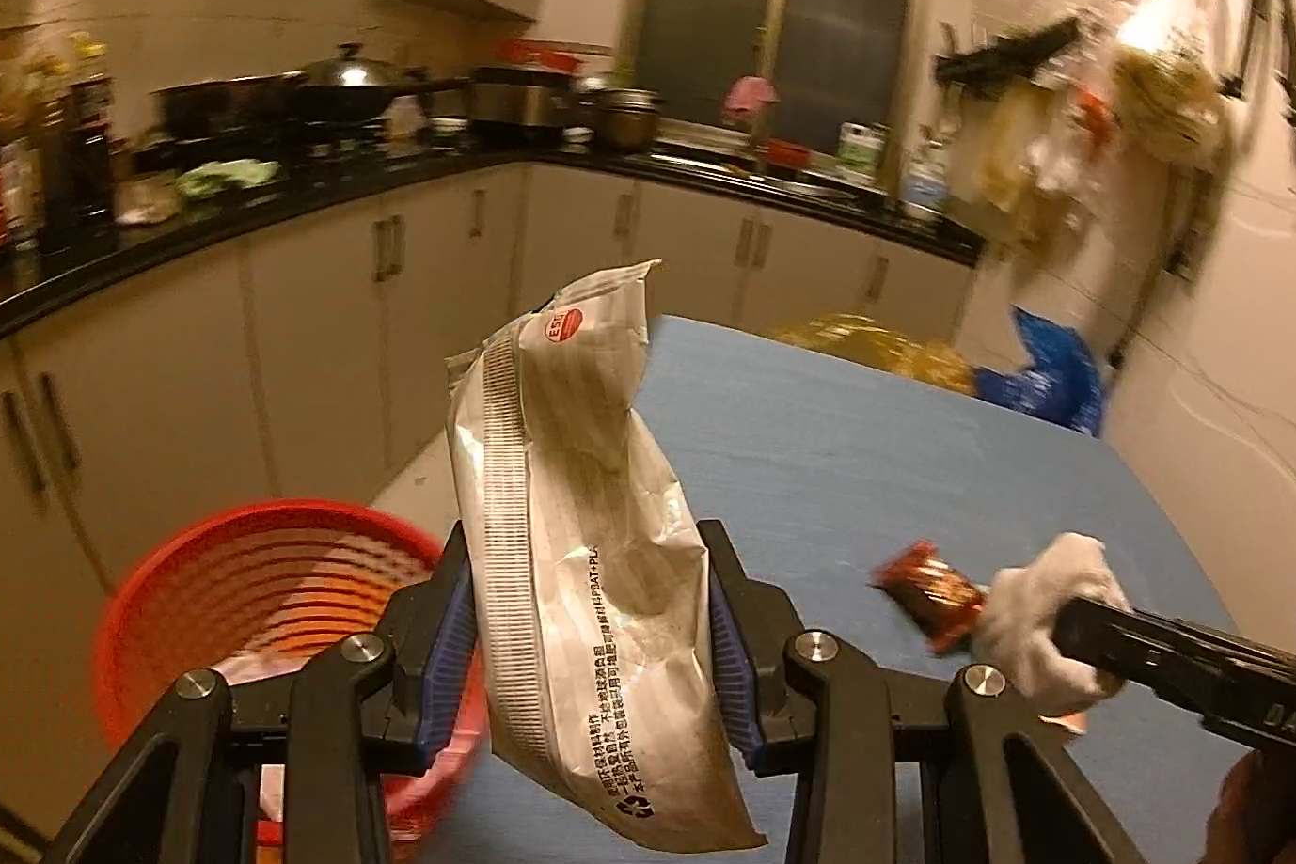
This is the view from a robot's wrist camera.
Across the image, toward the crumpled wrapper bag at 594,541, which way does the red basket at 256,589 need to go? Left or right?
right
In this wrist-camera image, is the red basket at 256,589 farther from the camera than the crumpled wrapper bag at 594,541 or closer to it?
farther
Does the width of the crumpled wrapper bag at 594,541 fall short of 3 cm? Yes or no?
No
